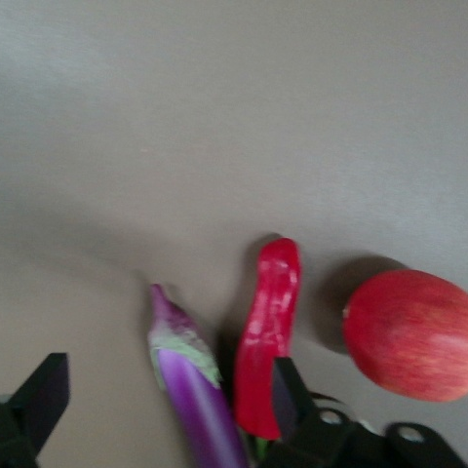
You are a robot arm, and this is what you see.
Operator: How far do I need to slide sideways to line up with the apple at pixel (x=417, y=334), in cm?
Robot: Approximately 13.0 cm right.
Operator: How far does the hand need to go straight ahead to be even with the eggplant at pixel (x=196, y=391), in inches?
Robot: Around 2.9 in to go.
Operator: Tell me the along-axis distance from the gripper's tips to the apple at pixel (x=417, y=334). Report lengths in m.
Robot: Around 0.038 m to go.
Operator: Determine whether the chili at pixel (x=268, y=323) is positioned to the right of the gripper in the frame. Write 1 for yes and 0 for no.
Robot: 1
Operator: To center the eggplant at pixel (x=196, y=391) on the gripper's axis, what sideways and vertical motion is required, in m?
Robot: The gripper should go 0.012 m right and 0.043 m down.
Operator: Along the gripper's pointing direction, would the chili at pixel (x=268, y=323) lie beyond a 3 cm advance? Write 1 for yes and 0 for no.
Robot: 1
